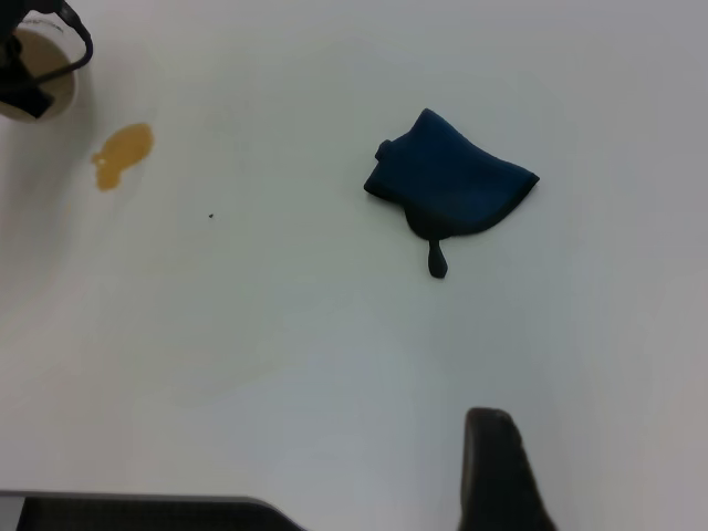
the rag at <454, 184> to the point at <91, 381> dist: 34 cm.
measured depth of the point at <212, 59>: 71 cm.
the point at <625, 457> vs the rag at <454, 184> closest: The point at <625, 457>.
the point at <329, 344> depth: 52 cm.
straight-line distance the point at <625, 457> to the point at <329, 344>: 22 cm.
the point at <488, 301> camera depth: 53 cm.
